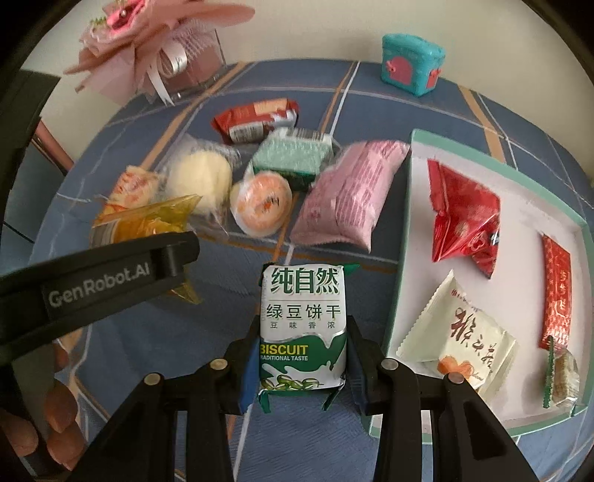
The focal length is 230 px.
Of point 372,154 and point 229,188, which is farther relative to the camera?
point 229,188

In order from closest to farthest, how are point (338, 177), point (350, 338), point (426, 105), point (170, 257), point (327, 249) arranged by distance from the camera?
1. point (170, 257)
2. point (350, 338)
3. point (338, 177)
4. point (327, 249)
5. point (426, 105)

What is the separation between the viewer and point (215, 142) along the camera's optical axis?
0.711 feet

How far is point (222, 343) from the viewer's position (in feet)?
0.465

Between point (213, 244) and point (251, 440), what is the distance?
0.484ft

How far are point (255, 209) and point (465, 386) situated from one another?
5.98 inches

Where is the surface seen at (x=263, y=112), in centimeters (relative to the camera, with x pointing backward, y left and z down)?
(-17.1, 3.3, -13.3)

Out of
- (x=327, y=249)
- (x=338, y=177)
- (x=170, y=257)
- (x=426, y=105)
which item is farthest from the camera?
(x=426, y=105)

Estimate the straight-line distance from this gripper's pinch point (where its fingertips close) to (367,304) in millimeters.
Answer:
44

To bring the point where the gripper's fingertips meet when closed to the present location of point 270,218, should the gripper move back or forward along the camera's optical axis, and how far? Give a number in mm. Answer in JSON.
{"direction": "forward", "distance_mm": 30}

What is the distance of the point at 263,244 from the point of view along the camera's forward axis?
16.5 centimetres

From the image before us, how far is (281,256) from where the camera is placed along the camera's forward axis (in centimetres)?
16.1

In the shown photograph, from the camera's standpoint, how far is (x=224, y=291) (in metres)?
0.155

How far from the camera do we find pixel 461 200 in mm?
108

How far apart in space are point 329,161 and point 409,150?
6.3cm

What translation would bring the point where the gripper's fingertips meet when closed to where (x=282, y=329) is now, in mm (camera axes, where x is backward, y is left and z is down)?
(31, 9, -6)

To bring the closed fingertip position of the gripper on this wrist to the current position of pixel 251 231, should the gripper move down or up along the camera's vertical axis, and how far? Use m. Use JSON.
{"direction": "up", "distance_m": 0.057}

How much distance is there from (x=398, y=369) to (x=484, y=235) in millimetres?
102

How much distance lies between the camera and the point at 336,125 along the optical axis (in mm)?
203

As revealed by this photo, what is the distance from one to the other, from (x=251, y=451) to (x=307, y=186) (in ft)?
0.647

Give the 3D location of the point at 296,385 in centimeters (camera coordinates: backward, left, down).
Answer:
(-9.1, 0.2, 5.6)

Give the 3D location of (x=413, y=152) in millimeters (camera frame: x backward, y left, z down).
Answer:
(-173, -103, -98)

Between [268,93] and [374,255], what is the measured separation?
25.7 centimetres

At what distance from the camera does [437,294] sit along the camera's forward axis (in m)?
0.124

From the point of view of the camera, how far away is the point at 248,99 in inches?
9.57

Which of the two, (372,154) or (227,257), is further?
(227,257)

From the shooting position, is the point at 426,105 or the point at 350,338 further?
the point at 426,105
